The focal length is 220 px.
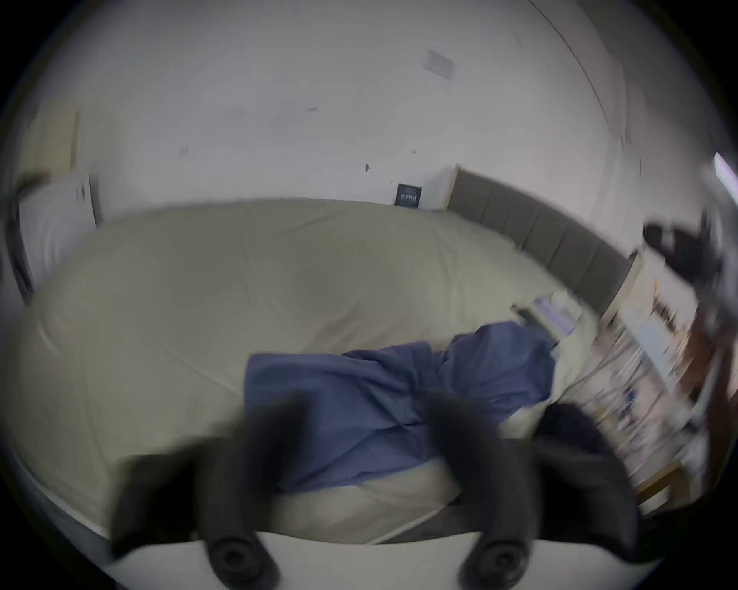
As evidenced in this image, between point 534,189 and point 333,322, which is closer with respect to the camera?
point 333,322

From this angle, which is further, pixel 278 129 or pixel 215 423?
pixel 278 129

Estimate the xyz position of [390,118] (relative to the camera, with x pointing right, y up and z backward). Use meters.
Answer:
(0.110, 0.939, -0.901)

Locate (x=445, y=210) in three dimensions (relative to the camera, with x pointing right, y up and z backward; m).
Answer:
(0.523, 0.589, -1.370)

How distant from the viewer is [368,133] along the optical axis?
0.935m

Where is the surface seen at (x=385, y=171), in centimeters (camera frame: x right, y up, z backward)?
(9.3, 71.3, -111.5)

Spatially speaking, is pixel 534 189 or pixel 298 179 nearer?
pixel 298 179

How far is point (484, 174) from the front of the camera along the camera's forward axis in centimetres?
130.4

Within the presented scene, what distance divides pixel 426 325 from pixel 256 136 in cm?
108.6

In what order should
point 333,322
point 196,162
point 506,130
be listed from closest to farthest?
point 333,322 → point 196,162 → point 506,130

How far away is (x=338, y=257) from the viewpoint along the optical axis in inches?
17.43

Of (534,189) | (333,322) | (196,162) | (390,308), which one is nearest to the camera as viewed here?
(333,322)

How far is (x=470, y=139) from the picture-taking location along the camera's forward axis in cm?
108.8

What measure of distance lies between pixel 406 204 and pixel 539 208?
0.796 metres

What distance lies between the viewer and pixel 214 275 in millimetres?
277

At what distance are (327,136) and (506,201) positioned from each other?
3.214 feet

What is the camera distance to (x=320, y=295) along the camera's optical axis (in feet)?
1.101

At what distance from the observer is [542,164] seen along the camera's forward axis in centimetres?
133.4

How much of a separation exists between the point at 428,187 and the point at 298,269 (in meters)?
1.229

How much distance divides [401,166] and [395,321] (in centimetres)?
111.0

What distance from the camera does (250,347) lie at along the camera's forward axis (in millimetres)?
222

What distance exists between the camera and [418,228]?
822mm

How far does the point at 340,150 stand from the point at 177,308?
1.071 metres
